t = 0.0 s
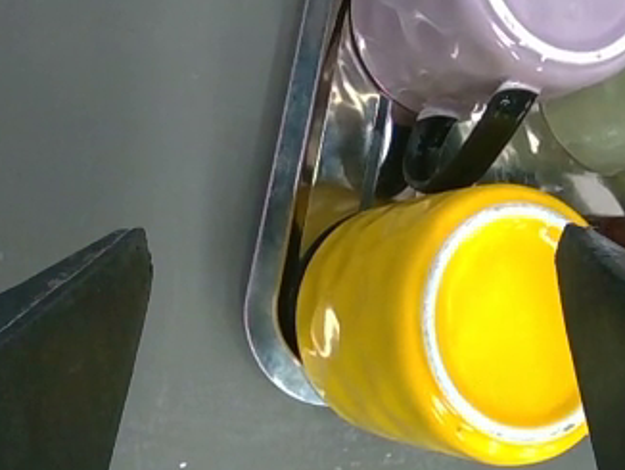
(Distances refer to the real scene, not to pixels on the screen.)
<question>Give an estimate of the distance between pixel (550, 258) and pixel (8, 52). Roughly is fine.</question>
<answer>195 millimeters</answer>
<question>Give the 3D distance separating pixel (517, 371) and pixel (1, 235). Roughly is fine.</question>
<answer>176 millimeters</answer>
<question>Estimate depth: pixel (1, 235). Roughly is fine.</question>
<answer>263 millimeters</answer>
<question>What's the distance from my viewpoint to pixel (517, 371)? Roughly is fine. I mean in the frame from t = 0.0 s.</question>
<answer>220 millimeters</answer>
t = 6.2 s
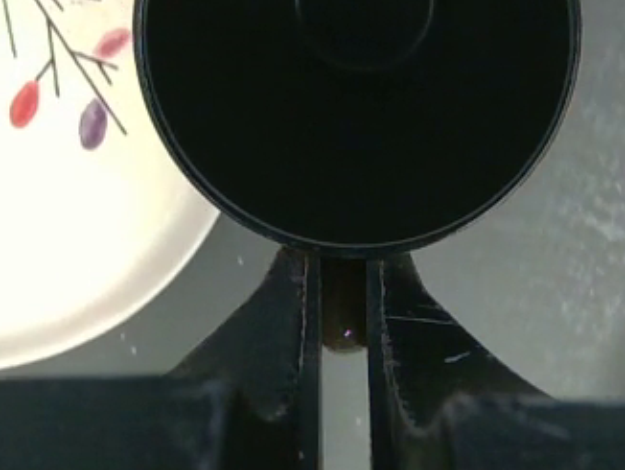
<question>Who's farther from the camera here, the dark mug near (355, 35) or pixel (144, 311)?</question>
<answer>pixel (144, 311)</answer>
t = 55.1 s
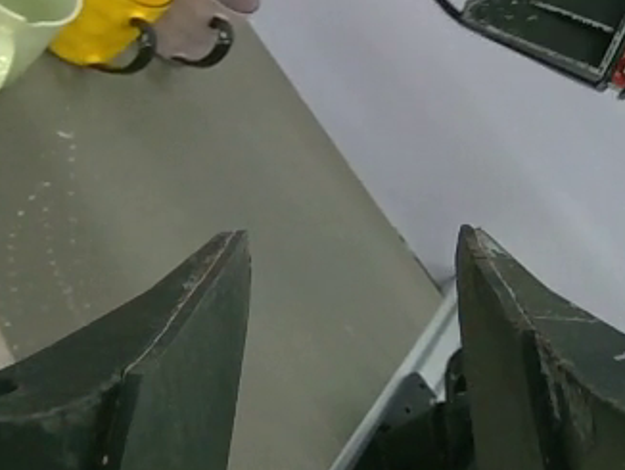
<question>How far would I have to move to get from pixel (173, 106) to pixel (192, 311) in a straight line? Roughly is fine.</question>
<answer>566 millimeters</answer>
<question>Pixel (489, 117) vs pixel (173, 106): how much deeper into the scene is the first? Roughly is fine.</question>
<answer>146 millimeters</answer>
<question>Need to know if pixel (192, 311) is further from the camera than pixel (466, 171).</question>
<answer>no</answer>
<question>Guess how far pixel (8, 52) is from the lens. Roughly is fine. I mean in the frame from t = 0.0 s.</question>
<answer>260 millimeters</answer>
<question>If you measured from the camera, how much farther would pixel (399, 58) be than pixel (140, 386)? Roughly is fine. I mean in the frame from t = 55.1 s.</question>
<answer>733 millimeters</answer>
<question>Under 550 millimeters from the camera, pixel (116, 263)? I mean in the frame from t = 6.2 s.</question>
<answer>yes</answer>
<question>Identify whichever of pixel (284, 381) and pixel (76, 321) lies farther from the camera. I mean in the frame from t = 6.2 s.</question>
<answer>pixel (76, 321)</answer>
